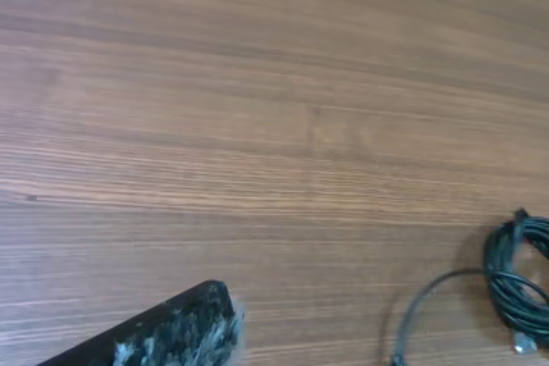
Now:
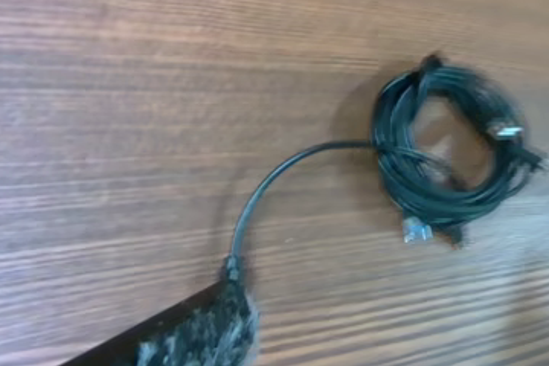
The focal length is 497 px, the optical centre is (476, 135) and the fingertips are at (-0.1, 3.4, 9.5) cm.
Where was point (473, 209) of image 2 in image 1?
out of view
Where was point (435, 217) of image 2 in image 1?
[537, 328]
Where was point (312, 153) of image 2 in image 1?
[443, 279]
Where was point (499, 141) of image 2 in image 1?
out of view
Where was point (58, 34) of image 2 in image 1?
[286, 206]
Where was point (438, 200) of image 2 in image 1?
[538, 312]
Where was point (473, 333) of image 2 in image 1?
out of view
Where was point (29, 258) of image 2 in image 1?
[270, 352]
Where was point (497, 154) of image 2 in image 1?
out of view
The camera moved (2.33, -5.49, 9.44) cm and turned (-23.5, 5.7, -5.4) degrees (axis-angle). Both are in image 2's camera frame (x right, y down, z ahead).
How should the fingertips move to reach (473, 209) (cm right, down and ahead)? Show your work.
Match in image 1: out of view, so can't triangulate
Estimated depth ≈ 27.6 cm
Right of the camera = (x − centre x) × depth ÷ focal length = (473 − 476) × 27.6 ÷ 497 = -0.2 cm
Down from the camera = (y − centre y) × depth ÷ focal length = (209 − 135) × 27.6 ÷ 497 = 4.1 cm
Offset = (right, down, depth) − fingertips = (-0.2, 4.1, 27.6) − (-0.1, 3.4, 9.5) = (-0.1, 0.7, 18.1) cm
Would the fingertips close on that exact spot? no
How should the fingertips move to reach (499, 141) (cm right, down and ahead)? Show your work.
Match in image 1: out of view, so can't triangulate
Estimated depth ≈ 30.7 cm
Right of the camera = (x − centre x) × depth ÷ focal length = (499 − 476) × 30.7 ÷ 497 = 1.4 cm
Down from the camera = (y − centre y) × depth ÷ focal length = (141 − 135) × 30.7 ÷ 497 = 0.4 cm
Offset = (right, down, depth) − fingertips = (1.4, 0.4, 30.7) − (-0.1, 3.4, 9.5) = (1.5, -3.0, 21.2) cm
Would the fingertips close on that exact spot? no
